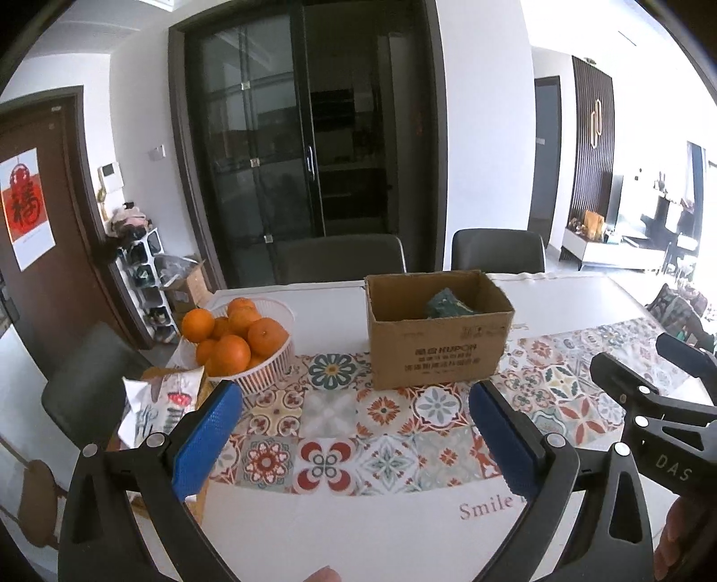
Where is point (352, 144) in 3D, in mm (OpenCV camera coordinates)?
(-22, -1054, 1602)

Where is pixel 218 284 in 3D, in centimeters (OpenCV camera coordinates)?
(-95.3, -13.6, 175.8)

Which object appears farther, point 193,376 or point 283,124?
point 283,124

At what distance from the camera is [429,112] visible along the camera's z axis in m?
1.30

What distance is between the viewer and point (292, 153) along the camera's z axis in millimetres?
1382

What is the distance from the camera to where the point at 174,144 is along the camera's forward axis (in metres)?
1.19

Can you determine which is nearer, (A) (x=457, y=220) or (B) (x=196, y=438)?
(B) (x=196, y=438)

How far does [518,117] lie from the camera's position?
1.10 m

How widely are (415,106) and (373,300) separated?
145.3cm

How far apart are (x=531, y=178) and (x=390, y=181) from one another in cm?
91.6

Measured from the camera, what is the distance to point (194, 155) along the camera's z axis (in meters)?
1.32

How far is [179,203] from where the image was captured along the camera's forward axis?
1.41 m

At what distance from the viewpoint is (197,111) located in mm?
1167

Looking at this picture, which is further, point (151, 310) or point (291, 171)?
point (151, 310)

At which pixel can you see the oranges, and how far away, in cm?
(233, 336), 43.8 cm

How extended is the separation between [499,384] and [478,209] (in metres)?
1.32

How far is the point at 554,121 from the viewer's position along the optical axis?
197.1cm

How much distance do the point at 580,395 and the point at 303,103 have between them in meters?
1.69
